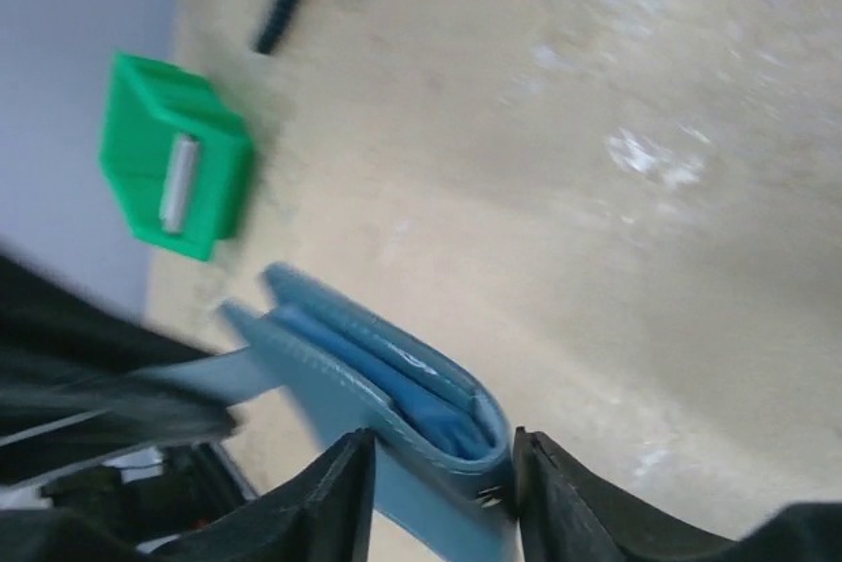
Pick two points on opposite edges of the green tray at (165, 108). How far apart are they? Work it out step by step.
Actual size ≈ 15.9 cm
Edges: (154, 244), (192, 74)
Size in pixels = √((192 − 154)² + (244 − 74)²) = 174 px
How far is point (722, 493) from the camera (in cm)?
22.8
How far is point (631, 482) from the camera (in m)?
0.257
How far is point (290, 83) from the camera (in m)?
0.463
